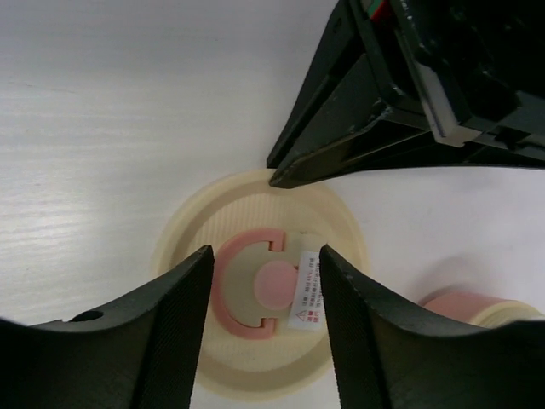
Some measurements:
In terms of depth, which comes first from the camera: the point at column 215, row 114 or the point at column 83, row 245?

the point at column 83, row 245

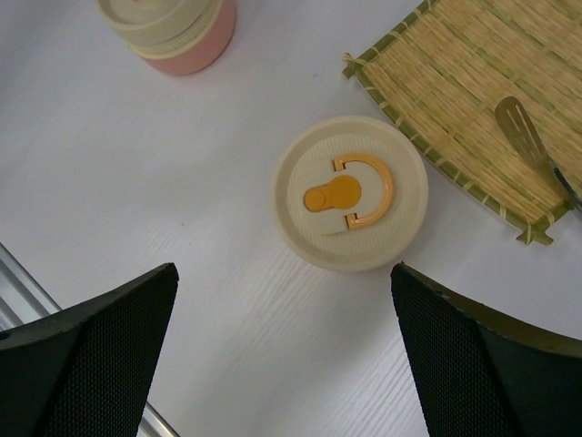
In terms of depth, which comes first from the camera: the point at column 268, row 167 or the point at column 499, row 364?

the point at column 499, row 364

